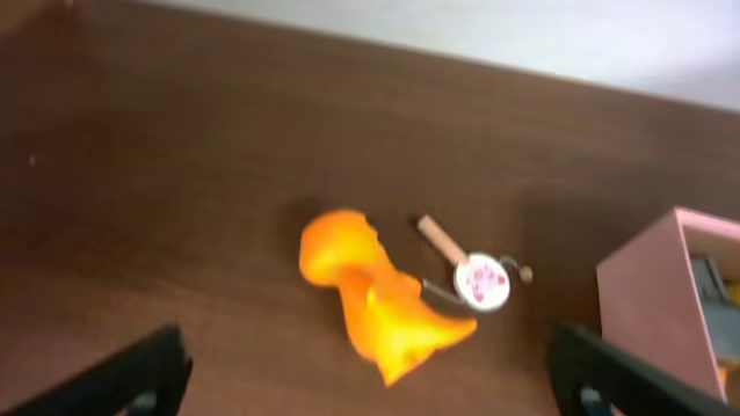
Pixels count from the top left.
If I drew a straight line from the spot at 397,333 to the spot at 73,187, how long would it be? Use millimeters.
346 millimeters
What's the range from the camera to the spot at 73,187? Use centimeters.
36.7 centimeters
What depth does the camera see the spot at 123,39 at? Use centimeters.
51.5 centimeters
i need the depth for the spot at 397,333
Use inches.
9.8 inches
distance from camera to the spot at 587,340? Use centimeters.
7.9 centimeters
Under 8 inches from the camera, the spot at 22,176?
no
